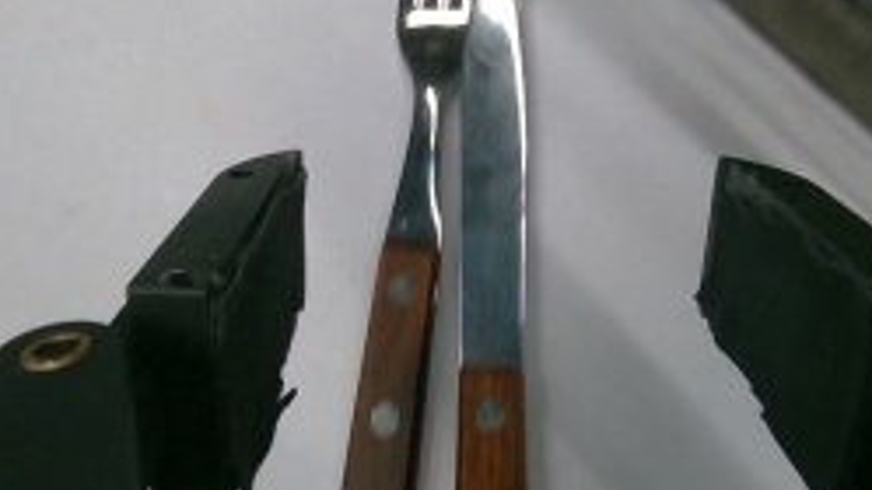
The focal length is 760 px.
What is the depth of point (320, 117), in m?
0.188
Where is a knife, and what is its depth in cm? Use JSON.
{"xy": [492, 187], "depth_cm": 17.3}
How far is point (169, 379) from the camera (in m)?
0.068
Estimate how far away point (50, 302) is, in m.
0.178
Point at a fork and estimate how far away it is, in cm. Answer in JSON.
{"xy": [418, 166], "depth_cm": 17.7}
